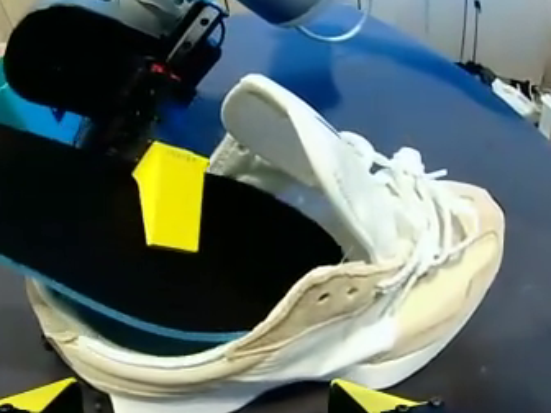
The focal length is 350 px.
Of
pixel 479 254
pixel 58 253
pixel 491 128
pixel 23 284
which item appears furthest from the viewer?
pixel 491 128

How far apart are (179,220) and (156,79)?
0.260 ft

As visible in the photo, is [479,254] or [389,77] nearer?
[479,254]

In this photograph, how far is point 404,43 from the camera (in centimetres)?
60.7

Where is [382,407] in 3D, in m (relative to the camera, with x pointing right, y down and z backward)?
(0.034, 0.056, -0.085)

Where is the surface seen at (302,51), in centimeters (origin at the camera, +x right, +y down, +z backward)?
(5.8, -27.5, -57.6)

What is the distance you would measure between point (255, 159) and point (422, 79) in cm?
43.2

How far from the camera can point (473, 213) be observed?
174 millimetres

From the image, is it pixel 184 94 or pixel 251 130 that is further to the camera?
pixel 184 94

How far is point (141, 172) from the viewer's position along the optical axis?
13.0 cm

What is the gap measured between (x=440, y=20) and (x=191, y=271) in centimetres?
255.8

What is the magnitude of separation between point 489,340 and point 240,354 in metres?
0.182

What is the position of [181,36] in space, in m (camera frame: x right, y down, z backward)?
(-0.042, -0.085, -0.153)

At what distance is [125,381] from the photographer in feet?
0.389

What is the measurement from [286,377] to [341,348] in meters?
0.029

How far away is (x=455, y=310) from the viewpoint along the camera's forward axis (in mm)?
163

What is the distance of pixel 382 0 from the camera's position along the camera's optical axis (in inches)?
74.51

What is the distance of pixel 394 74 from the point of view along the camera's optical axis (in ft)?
1.607

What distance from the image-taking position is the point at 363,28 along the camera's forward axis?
681 millimetres

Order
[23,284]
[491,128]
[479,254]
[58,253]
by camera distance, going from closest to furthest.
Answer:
[58,253], [479,254], [23,284], [491,128]

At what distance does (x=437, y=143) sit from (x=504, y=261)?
0.159 metres

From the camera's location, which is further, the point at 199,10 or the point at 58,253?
the point at 199,10

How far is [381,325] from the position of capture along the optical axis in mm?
154
